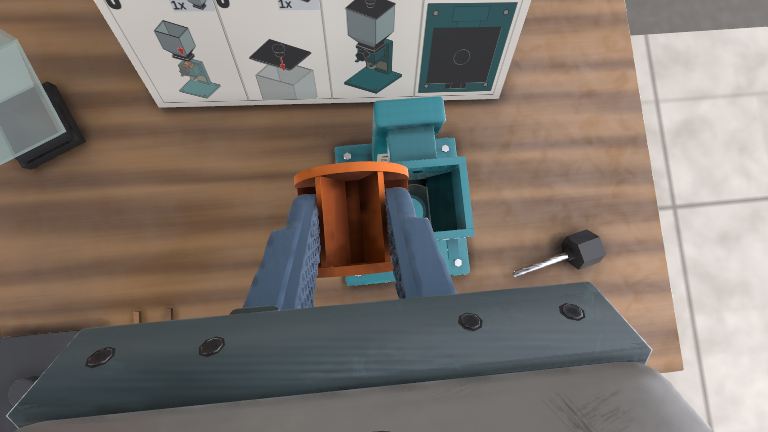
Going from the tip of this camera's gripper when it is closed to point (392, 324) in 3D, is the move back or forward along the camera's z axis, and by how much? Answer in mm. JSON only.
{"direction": "back", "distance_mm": 92}

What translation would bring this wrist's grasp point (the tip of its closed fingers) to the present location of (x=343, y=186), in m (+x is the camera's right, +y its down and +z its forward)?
(-0.005, -0.011, 0.004)

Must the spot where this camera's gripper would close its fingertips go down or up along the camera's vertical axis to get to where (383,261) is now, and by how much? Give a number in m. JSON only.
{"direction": "down", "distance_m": 0.022}

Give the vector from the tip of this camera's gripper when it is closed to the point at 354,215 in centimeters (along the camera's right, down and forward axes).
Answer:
(0.0, 0.2, 0.3)

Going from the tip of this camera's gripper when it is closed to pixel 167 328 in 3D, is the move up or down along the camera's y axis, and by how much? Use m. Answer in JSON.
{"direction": "down", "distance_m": 0.026}

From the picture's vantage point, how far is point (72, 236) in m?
0.420

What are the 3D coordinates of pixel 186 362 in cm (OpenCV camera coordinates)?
(-3.6, 2.7, 6.6)

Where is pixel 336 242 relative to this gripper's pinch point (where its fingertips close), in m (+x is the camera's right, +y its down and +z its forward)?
(-0.007, 0.014, -0.006)

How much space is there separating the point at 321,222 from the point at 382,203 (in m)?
0.027

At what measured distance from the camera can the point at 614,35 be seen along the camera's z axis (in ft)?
1.556

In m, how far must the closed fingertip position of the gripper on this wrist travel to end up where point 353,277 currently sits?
0.269

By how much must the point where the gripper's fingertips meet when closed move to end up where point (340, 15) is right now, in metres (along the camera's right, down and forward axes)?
(-0.029, -0.199, 0.195)

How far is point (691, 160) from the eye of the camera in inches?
52.52

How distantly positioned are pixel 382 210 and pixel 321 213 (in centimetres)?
2.6

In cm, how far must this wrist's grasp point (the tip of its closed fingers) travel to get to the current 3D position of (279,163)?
30.5

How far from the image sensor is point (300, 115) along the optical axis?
0.445m

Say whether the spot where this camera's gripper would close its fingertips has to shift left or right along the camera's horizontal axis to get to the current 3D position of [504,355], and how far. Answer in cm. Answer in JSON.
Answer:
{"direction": "right", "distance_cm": 3.6}

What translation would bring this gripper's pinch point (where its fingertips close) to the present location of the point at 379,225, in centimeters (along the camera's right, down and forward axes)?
(1.2, 0.7, -1.0)

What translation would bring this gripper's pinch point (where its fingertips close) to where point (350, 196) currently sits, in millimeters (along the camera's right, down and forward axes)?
(-2, -7, 4)

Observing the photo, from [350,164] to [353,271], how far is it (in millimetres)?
44
